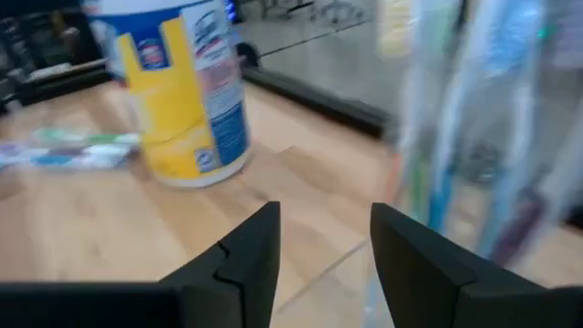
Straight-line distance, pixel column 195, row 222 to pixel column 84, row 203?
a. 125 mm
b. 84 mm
a.
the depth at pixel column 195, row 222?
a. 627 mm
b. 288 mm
b.
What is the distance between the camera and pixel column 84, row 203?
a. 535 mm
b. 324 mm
b.
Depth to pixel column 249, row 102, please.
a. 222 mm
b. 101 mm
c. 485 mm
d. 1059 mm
c.
